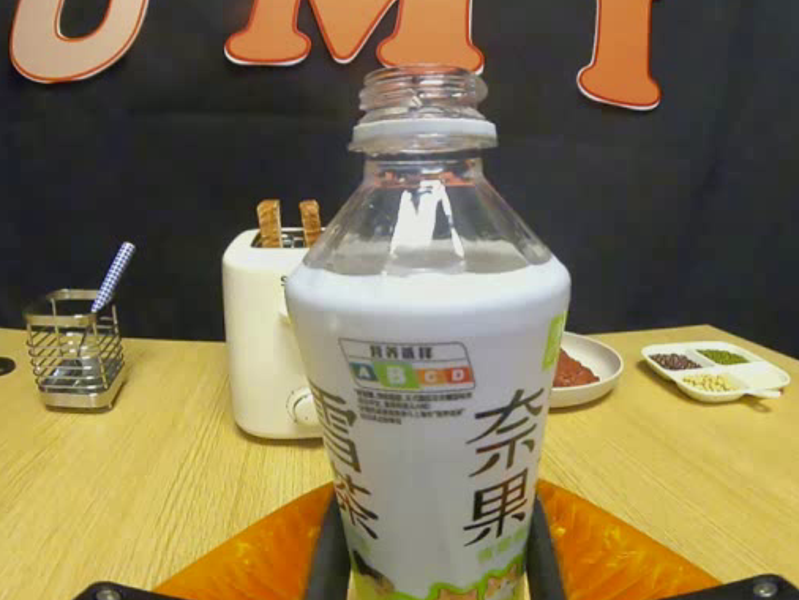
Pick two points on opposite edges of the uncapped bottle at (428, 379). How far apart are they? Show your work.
True span ≈ 4.7 cm
Edge pixels: (316, 404), (560, 352)
Apparent span = √((560 − 316)² + (404 − 352)²) = 249 px
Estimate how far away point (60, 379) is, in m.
0.33
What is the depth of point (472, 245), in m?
0.09
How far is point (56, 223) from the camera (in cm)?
54.3
